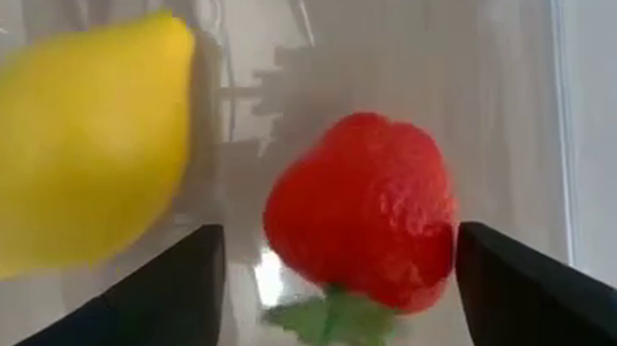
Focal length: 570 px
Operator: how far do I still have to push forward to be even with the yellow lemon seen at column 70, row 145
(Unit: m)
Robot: 0.011 meters
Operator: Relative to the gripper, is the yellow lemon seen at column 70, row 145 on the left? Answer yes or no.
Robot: yes
